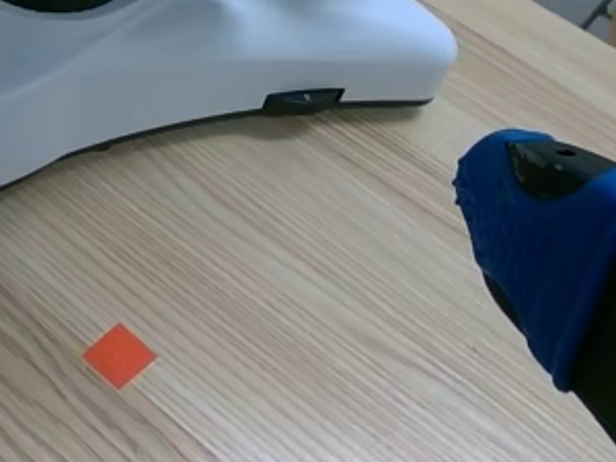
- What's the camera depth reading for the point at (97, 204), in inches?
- about 12.9 inches
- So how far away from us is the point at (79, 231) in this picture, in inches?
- about 12.5 inches
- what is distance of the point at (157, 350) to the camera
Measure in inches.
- about 11.7 inches
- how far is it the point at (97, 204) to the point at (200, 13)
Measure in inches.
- about 3.6 inches
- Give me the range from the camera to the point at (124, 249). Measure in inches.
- about 12.6 inches
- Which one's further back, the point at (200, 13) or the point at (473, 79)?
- the point at (473, 79)
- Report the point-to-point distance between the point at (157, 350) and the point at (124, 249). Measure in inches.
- about 1.8 inches
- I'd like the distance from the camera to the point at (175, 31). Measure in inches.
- about 12.5 inches
